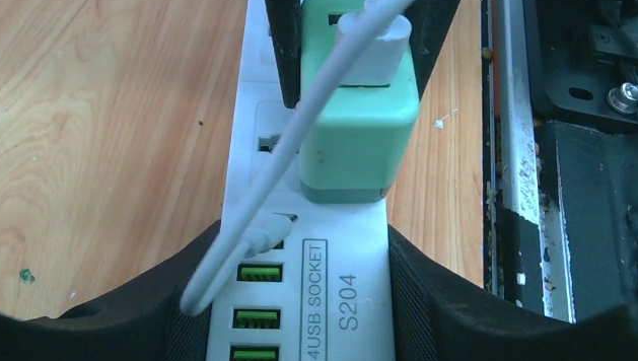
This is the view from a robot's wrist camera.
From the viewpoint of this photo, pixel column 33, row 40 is 18.6 centimeters away.
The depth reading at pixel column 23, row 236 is 14.8 centimeters.
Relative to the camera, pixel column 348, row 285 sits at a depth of 11.8 centimeters.
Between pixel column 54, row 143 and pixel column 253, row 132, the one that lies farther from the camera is pixel column 54, row 143.
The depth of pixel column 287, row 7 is 9.1 centimeters.
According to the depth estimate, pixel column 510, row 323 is 6.8 centimeters from the camera.
